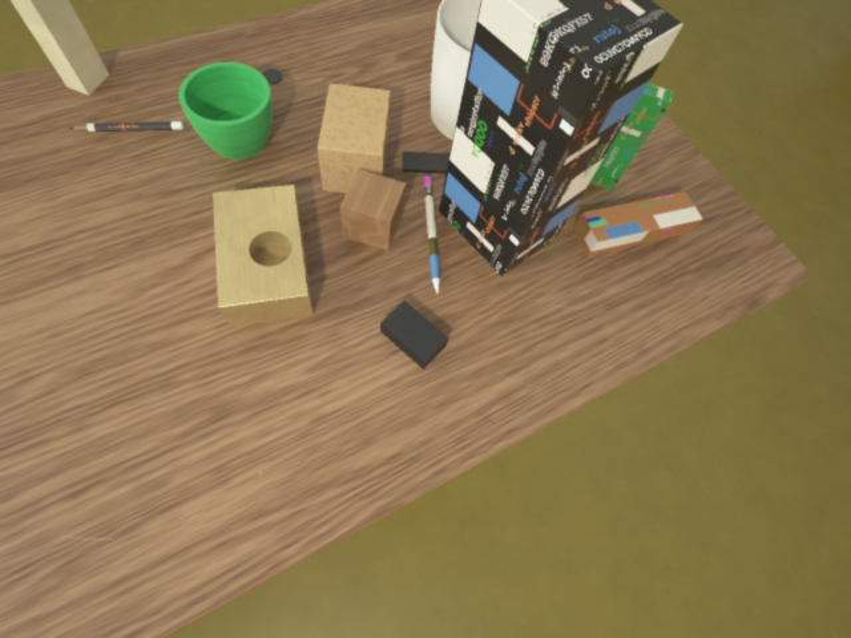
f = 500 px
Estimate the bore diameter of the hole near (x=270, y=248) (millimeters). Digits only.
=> 31
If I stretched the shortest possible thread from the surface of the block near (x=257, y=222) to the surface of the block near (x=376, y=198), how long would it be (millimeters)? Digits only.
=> 33
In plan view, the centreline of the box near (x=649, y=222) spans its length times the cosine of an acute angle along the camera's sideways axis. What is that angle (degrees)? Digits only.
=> 17
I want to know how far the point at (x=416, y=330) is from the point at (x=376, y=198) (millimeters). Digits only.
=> 110
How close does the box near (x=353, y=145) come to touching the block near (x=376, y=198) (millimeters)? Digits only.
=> 6
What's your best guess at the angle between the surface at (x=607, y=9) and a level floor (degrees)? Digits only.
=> 0
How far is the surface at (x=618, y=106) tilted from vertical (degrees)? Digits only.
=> 0
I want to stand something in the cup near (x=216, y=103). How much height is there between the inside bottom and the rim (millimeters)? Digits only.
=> 43
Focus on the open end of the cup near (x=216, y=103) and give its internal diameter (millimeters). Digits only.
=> 64
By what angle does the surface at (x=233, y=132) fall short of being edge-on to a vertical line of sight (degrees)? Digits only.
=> 4
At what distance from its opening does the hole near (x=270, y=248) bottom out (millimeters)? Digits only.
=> 22
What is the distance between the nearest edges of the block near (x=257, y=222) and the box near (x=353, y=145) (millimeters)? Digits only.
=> 29
